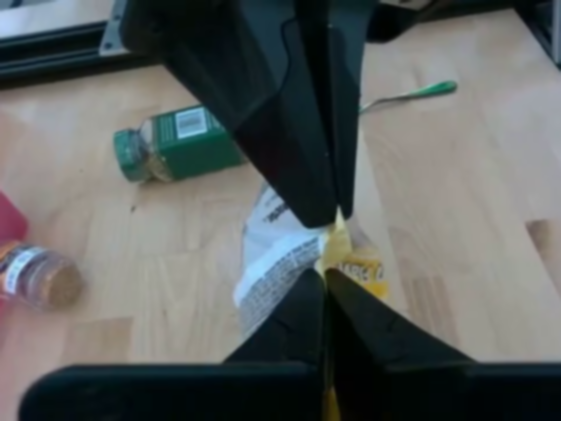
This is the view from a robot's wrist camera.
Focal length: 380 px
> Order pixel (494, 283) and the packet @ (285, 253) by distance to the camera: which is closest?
The packet @ (285, 253).
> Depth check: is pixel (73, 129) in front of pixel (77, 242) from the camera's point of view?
Nope.
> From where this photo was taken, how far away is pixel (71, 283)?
Around 27.3 cm.
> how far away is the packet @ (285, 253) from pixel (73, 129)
Around 35.4 cm.
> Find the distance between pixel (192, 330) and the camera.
Around 25.3 cm.
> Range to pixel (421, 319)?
Around 23.7 cm.
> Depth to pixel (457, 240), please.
Around 26.2 cm.
